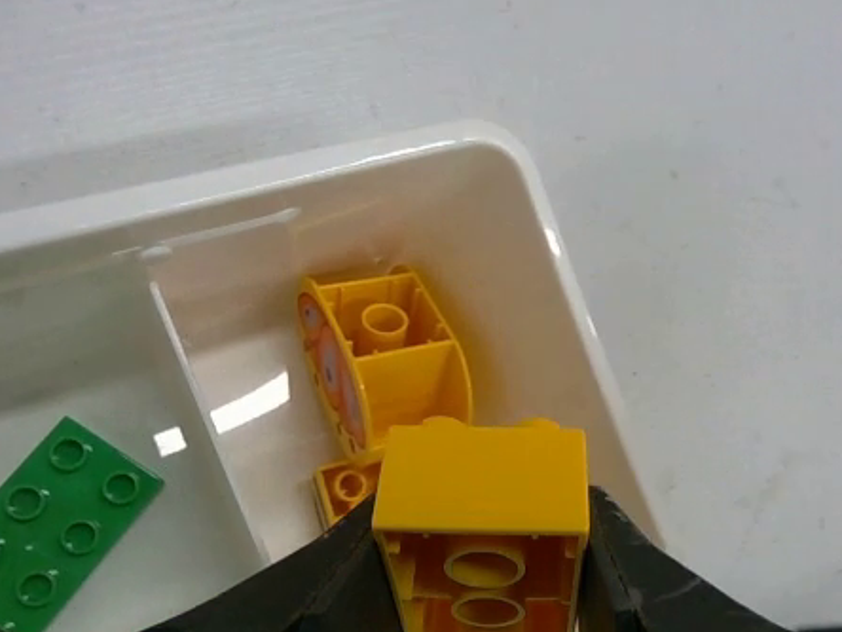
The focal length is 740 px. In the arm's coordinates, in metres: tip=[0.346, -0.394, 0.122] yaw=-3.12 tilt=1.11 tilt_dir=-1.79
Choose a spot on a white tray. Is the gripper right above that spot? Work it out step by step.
White tray: pixel (46, 306)
Going straight down, the gripper lands at: (503, 501)
Offset right in the picture: about -0.089 m
Offset up in the picture: about 0.044 m
Picture right, in the arm's axes = (cos(yaw), sin(yaw)) = (cos(-3.12), sin(-3.12)) = (-1.000, -0.022)
Picture up, in the arm's axes = (-sin(yaw), cos(yaw)) = (0.022, -1.000)
Move = offset right * picture right + offset up * picture up = -0.089 * (-1.000, -0.022) + 0.044 * (0.022, -1.000) = (0.090, -0.042) m
New position = tip + move = (0.346, -0.394) + (0.090, -0.042) = (0.436, -0.436) m
Length of the move = sqrt(0.090^2 + (-0.042)^2) = 0.099 m
Lined up (within 0.02 m)? 0.099 >= 0.02, so no
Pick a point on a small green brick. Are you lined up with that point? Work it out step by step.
Small green brick: pixel (18, 562)
Going straight down, the gripper lands at: (503, 501)
Offset right in the picture: about -0.097 m
Offset up in the picture: about -0.013 m
Picture right, in the arm's axes = (cos(yaw), sin(yaw)) = (cos(-3.12), sin(-3.12)) = (-1.000, -0.022)
Picture up, in the arm's axes = (-sin(yaw), cos(yaw)) = (0.022, -1.000)
Move = offset right * picture right + offset up * picture up = -0.097 * (-1.000, -0.022) + (-0.013) * (0.022, -1.000) = (0.097, 0.015) m
New position = tip + move = (0.346, -0.394) + (0.097, 0.015) = (0.443, -0.379) m
Length of the move = sqrt(0.097^2 + 0.015^2) = 0.098 m
Lined up (within 0.02 m)? 0.098 >= 0.02, so no
